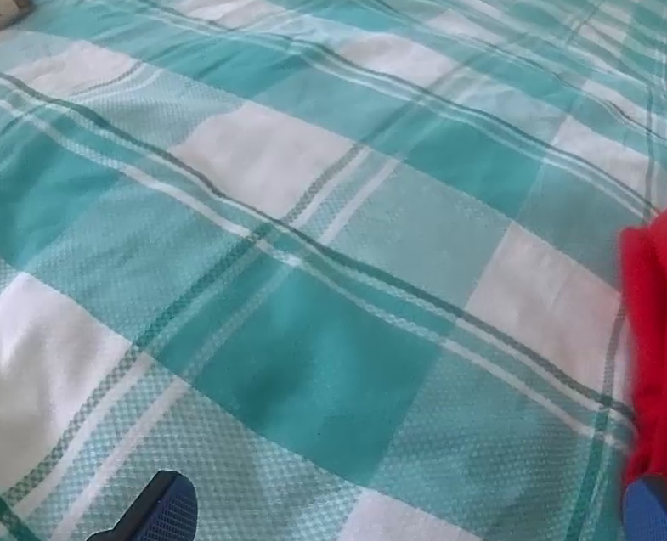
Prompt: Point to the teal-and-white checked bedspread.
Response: [262, 240]

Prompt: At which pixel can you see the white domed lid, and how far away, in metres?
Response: I don't see any white domed lid in this image.

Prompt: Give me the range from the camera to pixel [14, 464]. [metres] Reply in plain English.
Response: That's 0.141 metres.

